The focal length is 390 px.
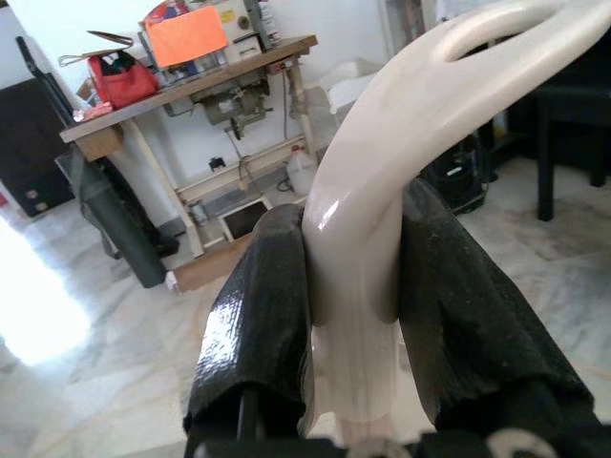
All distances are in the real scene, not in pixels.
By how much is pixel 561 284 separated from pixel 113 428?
1.319 m

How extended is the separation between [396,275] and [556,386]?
0.050 metres

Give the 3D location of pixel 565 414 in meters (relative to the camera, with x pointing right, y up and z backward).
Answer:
(0.057, -0.042, -0.084)

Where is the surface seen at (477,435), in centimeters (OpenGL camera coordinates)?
(3.7, -4.7, -8.4)

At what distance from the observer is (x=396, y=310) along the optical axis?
8.5 centimetres

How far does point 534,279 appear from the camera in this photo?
1.079 m

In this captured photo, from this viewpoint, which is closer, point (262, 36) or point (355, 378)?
point (355, 378)

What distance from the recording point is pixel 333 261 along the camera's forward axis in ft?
0.234

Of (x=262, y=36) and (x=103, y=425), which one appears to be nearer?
(x=103, y=425)

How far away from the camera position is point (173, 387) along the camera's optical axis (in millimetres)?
1146

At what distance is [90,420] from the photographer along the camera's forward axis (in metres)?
1.141

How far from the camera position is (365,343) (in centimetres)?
8.8

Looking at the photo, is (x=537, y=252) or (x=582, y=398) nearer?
(x=582, y=398)

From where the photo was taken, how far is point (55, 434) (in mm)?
1134

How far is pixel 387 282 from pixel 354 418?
5.4 cm

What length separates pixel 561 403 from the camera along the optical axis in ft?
0.284

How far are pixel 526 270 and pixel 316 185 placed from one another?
1224mm

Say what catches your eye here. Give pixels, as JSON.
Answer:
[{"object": "cream dustpan handle", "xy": [382, 191]}]
